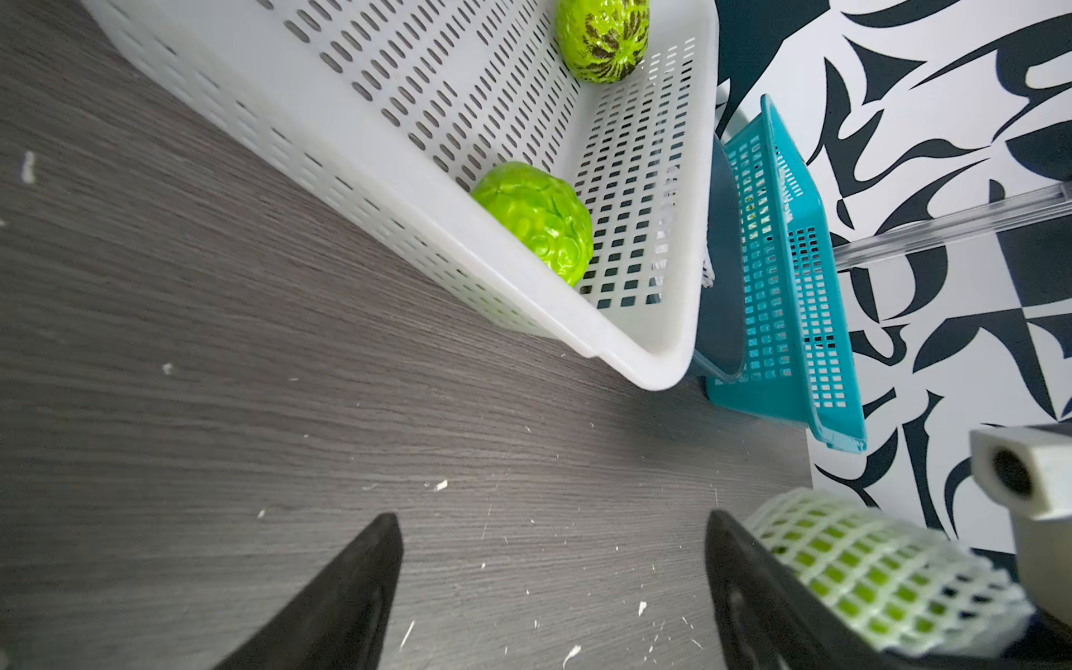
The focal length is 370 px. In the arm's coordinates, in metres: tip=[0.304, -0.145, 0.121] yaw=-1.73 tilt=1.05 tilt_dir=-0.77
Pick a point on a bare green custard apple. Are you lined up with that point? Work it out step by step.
Bare green custard apple: pixel (601, 26)
Going straight down, the gripper lands at: (379, 502)
Gap right in the picture: about 0.095 m
Gap up in the picture: about 0.298 m
Picture right, in the arm's axes = (cos(yaw), sin(yaw)) = (cos(-1.73), sin(-1.73)) = (-0.159, -0.987)
Picture up, in the arm's axes = (-sin(yaw), cos(yaw)) = (0.987, -0.159)
Move = gap right * picture right + gap up * picture up = 0.095 * (-0.159, -0.987) + 0.298 * (0.987, -0.159) = (0.279, -0.141) m
Goal = tip + move = (0.304, -0.145) + (0.279, -0.141) = (0.583, -0.286) m
Distance to move = sqrt(0.279^2 + (-0.141)^2) = 0.313 m
Lined up (within 0.02 m)? 0.313 >= 0.02, so no
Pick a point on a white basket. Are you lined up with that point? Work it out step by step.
White basket: pixel (381, 96)
Going straight down, the gripper lands at: (379, 502)
Gap right in the picture: about -0.027 m
Gap up in the picture: about 0.188 m
Picture right, in the arm's axes = (cos(yaw), sin(yaw)) = (cos(-1.73), sin(-1.73)) = (-0.159, -0.987)
Picture up, in the arm's axes = (-sin(yaw), cos(yaw)) = (0.987, -0.159)
Move = gap right * picture right + gap up * picture up = -0.027 * (-0.159, -0.987) + 0.188 * (0.987, -0.159) = (0.190, -0.003) m
Goal = tip + move = (0.304, -0.145) + (0.190, -0.003) = (0.494, -0.148) m
Distance to move = sqrt(0.190^2 + (-0.003)^2) = 0.190 m
Lined up (within 0.02 m)? 0.190 >= 0.02, so no
